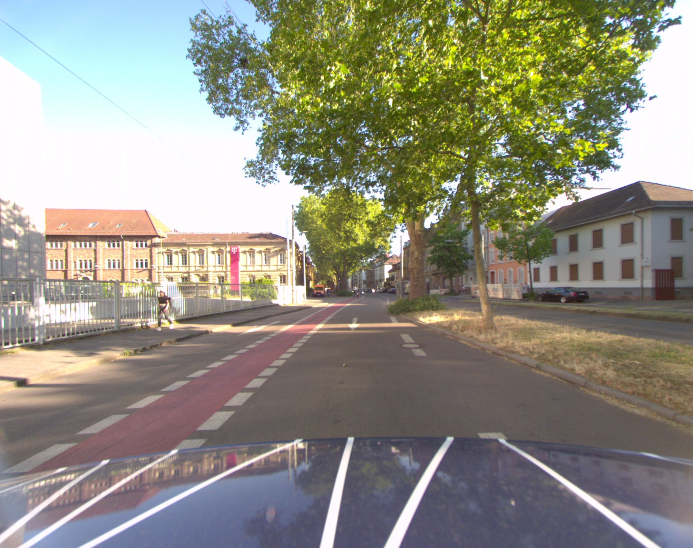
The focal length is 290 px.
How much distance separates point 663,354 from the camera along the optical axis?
5.67 meters

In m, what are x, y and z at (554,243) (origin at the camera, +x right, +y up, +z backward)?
(24.83, 3.56, -34.89)

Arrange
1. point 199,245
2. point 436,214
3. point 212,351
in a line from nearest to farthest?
point 212,351 → point 436,214 → point 199,245

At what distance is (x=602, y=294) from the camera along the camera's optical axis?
28681 millimetres

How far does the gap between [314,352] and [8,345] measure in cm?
949

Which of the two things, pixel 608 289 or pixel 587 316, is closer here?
pixel 587 316

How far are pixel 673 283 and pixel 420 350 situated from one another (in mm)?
30723

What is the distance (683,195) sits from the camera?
26.7 metres

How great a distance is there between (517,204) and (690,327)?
34.5 ft

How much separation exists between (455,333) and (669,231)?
29.0 m

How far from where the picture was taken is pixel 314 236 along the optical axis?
6265 cm

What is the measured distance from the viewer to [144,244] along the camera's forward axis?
174ft

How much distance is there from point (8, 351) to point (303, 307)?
1998cm

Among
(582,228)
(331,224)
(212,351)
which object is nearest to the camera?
(212,351)

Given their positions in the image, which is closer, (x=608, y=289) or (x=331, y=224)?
(x=331, y=224)

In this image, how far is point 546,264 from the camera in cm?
3604

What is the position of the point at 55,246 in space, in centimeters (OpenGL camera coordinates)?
(-5001, 459, -5158)

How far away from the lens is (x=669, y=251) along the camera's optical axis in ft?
80.7

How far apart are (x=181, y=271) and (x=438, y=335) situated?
54.2 meters

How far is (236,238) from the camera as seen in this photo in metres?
55.2

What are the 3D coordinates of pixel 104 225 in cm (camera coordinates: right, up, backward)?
(-4319, 851, -5365)

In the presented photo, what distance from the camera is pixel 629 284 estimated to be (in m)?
26.1

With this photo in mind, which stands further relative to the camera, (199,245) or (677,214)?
(199,245)
